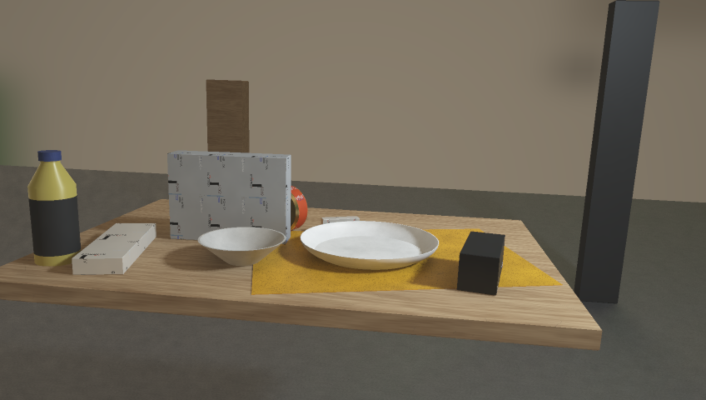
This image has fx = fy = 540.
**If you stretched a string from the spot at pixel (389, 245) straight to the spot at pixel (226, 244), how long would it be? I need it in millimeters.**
275 millimetres

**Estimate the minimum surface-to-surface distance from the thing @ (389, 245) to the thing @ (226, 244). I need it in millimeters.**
28 millimetres

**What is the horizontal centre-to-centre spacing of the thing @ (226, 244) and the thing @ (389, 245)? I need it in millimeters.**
207 millimetres

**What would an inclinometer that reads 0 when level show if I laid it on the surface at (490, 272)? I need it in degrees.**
90 deg

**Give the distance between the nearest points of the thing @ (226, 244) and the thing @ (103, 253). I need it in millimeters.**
97 millimetres

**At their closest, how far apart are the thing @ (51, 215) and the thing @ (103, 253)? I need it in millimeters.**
15 millimetres

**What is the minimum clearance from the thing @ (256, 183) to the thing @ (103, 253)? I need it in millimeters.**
28 millimetres

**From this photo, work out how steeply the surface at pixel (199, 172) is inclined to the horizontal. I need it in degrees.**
90 deg

